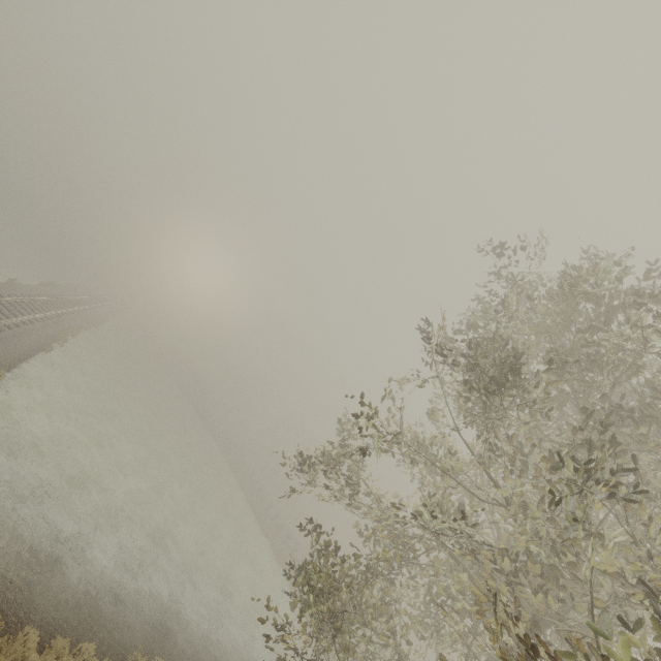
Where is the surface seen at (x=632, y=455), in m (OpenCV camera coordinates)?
(4.14, 1.72, 4.53)

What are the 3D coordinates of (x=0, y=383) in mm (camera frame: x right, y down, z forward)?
(-15796, 2546, 15820)

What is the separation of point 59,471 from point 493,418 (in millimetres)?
18114

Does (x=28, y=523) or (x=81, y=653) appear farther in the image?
(x=28, y=523)

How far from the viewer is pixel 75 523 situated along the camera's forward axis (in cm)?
1297

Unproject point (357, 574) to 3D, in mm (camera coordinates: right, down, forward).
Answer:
(644, 5745, 7773)

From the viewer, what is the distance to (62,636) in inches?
351

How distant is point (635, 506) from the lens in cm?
447

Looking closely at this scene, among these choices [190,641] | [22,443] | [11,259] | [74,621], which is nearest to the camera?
[74,621]

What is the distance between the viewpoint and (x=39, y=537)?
10.9m

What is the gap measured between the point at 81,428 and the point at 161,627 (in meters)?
12.9

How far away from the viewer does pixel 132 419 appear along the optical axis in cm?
2939

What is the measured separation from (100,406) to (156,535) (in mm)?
12912

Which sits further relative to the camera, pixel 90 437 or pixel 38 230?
pixel 38 230

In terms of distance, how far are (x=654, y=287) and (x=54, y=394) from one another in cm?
2848

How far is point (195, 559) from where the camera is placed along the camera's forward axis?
18828mm

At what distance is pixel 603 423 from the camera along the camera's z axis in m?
5.05

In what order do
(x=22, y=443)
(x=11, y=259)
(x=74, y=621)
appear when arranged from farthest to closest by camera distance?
1. (x=11, y=259)
2. (x=22, y=443)
3. (x=74, y=621)

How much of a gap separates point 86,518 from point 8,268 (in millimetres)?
33088
